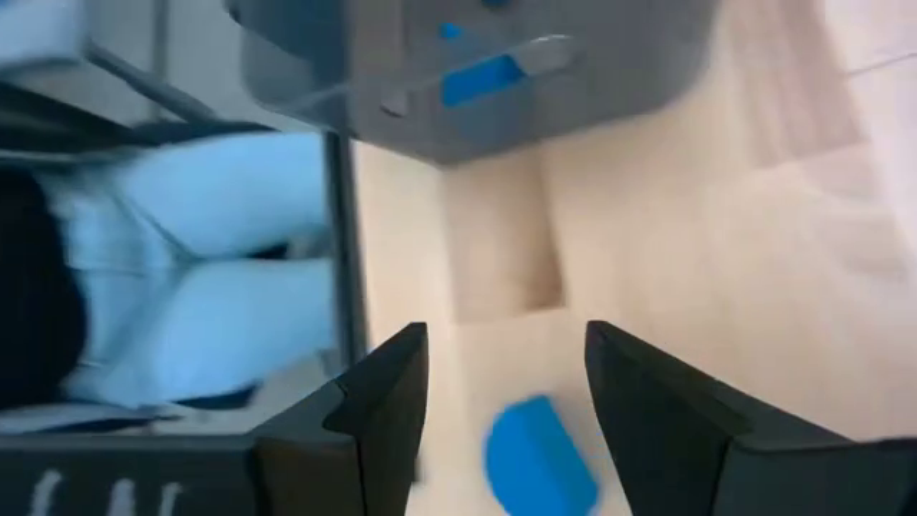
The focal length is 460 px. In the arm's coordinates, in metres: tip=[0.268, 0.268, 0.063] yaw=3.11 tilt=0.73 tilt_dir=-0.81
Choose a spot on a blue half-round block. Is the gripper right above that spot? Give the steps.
Blue half-round block: at (542, 482)
Going straight down, the gripper lands at: (585, 333)
Gap right in the image ≈ -0.007 m
Gap up in the image ≈ -0.044 m
Image right, in the arm's axes = (cos(yaw), sin(yaw)) = (cos(3.11), sin(3.11)) = (-1.000, 0.032)
Image up, in the arm's axes = (-sin(yaw), cos(yaw)) = (-0.032, -1.000)
Move = gap right × image right + gap up × image up = -0.007 × (-1.000, 0.032) + (-0.044) × (-0.032, -1.000) = (0.008, 0.044) m
Goal = tip + move = (0.268, 0.268) + (0.008, 0.044) = (0.276, 0.312) m
Length of the move = √(0.008² + 0.044²) = 0.045 m
Lined up (within 0.02 m)? 0.045 ≥ 0.02, so no
